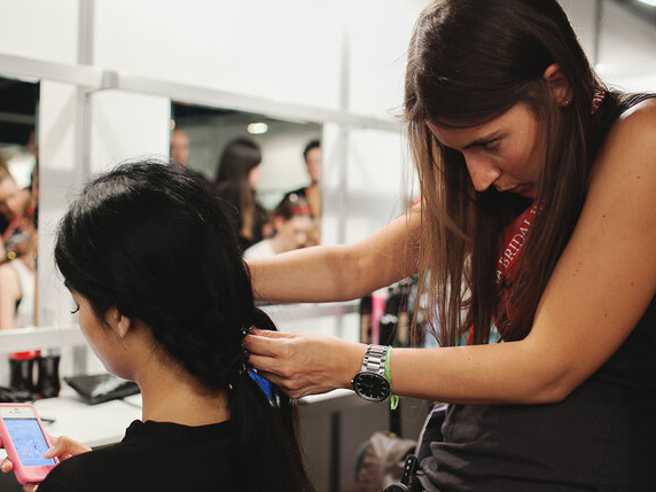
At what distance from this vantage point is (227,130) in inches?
97.4

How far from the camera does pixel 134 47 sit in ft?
7.75

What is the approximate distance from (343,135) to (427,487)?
2.09 meters

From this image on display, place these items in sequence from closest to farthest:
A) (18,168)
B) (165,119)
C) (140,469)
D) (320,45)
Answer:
1. (140,469)
2. (18,168)
3. (165,119)
4. (320,45)

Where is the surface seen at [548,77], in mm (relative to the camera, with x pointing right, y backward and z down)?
(341, -1024, -260)

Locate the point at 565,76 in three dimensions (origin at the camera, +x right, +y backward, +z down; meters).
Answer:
(0.37, -1.03, -0.26)

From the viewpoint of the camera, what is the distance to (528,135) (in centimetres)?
105

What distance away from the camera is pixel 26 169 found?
2.04 metres

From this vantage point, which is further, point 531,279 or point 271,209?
point 271,209

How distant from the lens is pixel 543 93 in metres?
1.02

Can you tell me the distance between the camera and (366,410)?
3.37 metres

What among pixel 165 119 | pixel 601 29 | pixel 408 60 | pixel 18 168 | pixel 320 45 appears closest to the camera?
pixel 408 60

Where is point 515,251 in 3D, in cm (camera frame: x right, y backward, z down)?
(33, -115, 1)

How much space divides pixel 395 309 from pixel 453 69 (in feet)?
6.06

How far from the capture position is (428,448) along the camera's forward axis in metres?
1.29

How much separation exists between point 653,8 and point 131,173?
492 centimetres

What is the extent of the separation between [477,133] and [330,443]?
246cm

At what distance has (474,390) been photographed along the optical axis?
1038mm

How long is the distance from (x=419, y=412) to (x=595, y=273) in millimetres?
629

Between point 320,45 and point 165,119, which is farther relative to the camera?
point 320,45

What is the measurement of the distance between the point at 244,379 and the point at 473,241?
0.49 meters

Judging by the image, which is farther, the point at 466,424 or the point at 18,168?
the point at 18,168

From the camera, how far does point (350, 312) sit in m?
2.96
